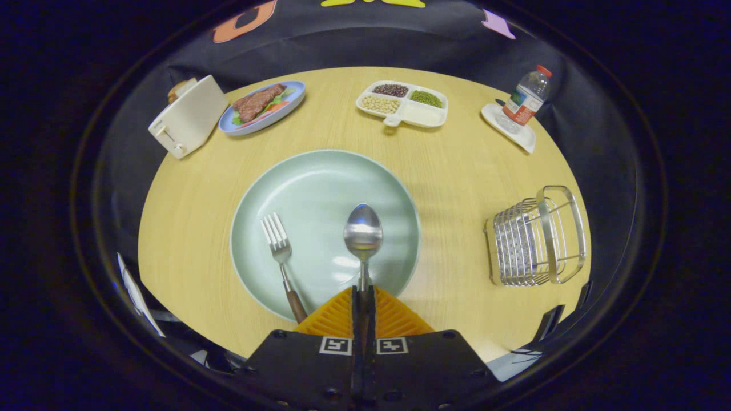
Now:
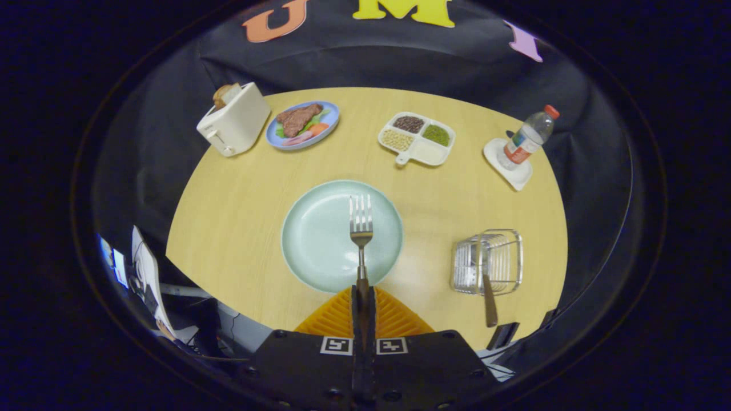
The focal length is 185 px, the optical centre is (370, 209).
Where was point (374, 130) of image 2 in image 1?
[350, 98]
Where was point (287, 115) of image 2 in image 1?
[244, 100]
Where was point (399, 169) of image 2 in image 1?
[389, 135]
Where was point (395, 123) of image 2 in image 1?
[374, 90]
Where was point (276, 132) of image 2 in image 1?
[232, 120]
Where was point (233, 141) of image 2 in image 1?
[184, 138]
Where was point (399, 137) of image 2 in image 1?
[382, 102]
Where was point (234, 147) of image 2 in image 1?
[185, 145]
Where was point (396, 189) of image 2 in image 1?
[390, 157]
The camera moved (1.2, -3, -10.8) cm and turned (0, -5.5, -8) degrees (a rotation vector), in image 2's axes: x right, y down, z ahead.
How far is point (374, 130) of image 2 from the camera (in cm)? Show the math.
Same point in image 1: (350, 98)
Lens distortion: too large to triangulate
Depth by eye ≈ 41.0 cm
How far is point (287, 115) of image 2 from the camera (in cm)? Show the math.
Same point in image 1: (244, 100)
Lens distortion: too large to triangulate
Depth by eye ≈ 39.8 cm
